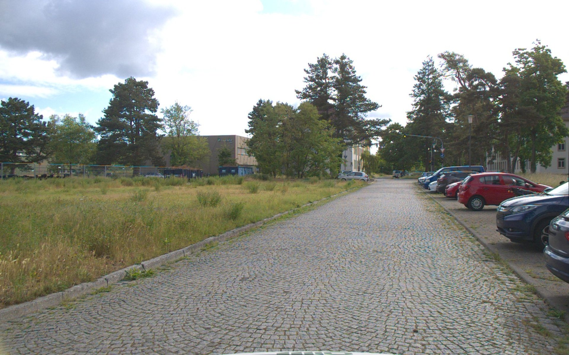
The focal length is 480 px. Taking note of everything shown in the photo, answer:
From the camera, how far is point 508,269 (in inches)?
312

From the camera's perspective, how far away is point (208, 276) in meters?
7.29

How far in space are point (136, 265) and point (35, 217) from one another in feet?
17.1

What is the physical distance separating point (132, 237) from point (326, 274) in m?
3.97

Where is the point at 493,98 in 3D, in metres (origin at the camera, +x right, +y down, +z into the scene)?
(24.75, -8.79, 57.84)

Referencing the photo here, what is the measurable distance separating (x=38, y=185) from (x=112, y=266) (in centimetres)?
3137

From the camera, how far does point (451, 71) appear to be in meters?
74.4

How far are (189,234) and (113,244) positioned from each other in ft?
8.18

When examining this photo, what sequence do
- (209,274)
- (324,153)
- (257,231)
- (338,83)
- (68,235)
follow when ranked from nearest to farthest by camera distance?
(209,274)
(68,235)
(257,231)
(324,153)
(338,83)

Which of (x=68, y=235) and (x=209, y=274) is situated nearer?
(x=209, y=274)

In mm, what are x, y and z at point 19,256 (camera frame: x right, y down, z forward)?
(-3995, 1166, 7097)

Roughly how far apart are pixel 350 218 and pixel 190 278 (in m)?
8.87

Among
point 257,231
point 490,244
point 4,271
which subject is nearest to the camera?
point 4,271

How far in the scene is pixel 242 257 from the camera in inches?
346

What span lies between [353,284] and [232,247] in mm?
4000

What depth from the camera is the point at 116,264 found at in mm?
7747

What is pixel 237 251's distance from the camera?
9527mm

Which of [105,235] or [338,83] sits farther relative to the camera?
[338,83]

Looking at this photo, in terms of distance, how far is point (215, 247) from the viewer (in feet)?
33.7

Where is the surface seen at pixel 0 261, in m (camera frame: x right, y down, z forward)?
(-3.82, 1.09, 6.32)

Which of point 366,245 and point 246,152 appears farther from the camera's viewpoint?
point 246,152

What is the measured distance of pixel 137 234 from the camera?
30.6ft

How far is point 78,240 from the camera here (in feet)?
27.3
